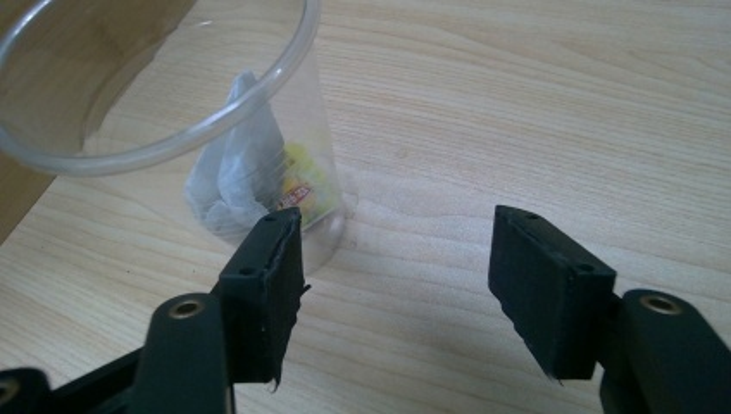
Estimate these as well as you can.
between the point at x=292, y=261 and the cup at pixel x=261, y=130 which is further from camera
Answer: Seen from the camera, of the point at x=292, y=261 and the cup at pixel x=261, y=130 the further one is the cup at pixel x=261, y=130.
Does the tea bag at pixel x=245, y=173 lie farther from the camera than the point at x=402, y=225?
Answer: No.
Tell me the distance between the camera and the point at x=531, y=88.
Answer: Looking through the camera, the point at x=531, y=88 is about 0.180m away.
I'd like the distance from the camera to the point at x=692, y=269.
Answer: From where the picture was taken, the point at x=692, y=269 is about 0.134m away.
